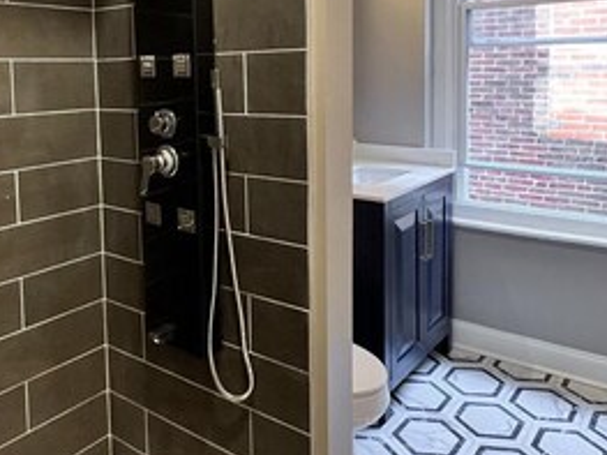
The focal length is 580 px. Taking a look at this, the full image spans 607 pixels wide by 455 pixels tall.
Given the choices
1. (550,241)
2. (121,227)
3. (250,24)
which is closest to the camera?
(250,24)

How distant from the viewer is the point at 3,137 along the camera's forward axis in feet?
4.57

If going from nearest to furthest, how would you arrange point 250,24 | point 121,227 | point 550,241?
point 250,24 → point 121,227 → point 550,241

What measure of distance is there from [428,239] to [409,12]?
106cm

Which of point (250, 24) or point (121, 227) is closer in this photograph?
point (250, 24)

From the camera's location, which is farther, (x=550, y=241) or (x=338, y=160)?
(x=550, y=241)

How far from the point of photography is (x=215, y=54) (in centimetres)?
133

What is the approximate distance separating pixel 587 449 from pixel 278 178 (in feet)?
5.55

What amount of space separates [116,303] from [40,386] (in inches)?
11.5

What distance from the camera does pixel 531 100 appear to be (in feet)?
8.73

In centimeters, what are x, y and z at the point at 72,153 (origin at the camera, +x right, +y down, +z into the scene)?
(-66, -22, 157)

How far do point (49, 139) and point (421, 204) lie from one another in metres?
1.57

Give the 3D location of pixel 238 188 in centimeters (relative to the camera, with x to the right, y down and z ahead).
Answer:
(-16, -11, 139)

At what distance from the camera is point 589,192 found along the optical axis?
2648mm

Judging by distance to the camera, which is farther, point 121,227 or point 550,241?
point 550,241

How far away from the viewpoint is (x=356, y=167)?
2.91m

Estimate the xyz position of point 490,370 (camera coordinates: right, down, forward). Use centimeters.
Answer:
(80, 58, 285)

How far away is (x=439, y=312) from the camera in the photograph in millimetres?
2873

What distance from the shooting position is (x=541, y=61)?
102 inches

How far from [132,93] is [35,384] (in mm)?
841

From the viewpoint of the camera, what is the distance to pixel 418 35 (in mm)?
2700

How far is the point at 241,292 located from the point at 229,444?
41 cm

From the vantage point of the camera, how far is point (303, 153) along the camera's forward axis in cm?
127
